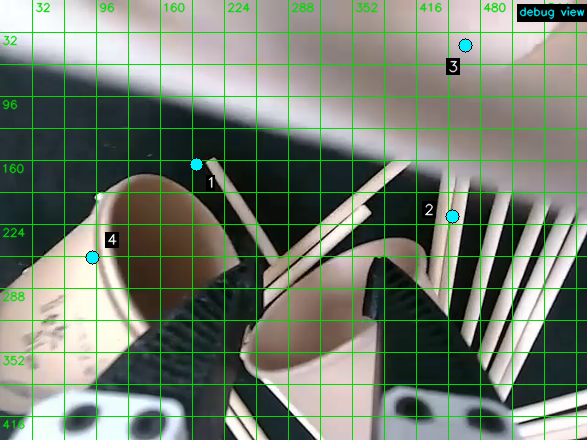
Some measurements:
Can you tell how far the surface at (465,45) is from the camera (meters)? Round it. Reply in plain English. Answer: In this image, the depth of the surface at (465,45) is roughly 0.16 m.
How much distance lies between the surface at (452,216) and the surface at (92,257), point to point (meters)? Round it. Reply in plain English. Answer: The distance of the surface at (452,216) from the surface at (92,257) is about 0.14 m.
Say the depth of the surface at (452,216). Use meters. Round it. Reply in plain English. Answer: Along the camera's viewing axis, the surface at (452,216) is 0.18 m out.
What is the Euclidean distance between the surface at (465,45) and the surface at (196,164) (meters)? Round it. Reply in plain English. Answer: The surface at (465,45) and the surface at (196,164) sit about 0.12 m from each other.
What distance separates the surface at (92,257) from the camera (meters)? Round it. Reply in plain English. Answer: In this image, the depth of the surface at (92,257) is roughly 0.13 m.
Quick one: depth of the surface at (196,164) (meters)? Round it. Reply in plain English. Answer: The distance from the camera to the surface at (196,164) is 0.19 m.
